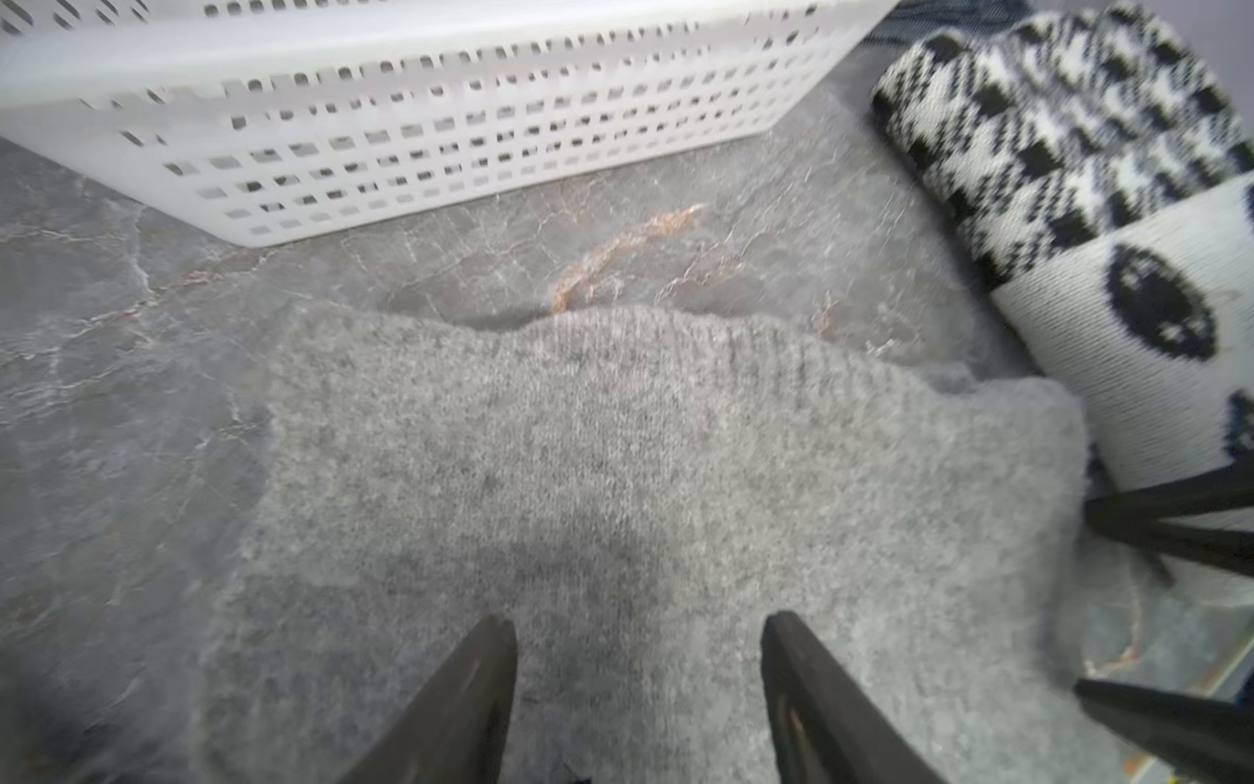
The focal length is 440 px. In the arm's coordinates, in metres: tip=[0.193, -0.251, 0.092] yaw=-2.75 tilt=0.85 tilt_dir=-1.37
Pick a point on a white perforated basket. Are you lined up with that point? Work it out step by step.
White perforated basket: pixel (281, 121)
Going straight down, the gripper lands at: (587, 603)
Error right in the picture ~ -0.099 m
Error up in the picture ~ 0.122 m
Picture right, in the arm's axes = (cos(yaw), sin(yaw)) = (cos(-2.75), sin(-2.75)) = (-0.924, -0.382)
Picture up, in the arm's axes = (-sin(yaw), cos(yaw)) = (0.382, -0.924)
Move = error right * picture right + error up * picture up = -0.099 * (-0.924, -0.382) + 0.122 * (0.382, -0.924) = (0.138, -0.075) m
New position = tip + move = (0.193, -0.251) + (0.138, -0.075) = (0.331, -0.326) m
Distance to move = sqrt(0.138**2 + (-0.075)**2) = 0.157 m
Lined up (within 0.02 m)? 0.157 >= 0.02, so no
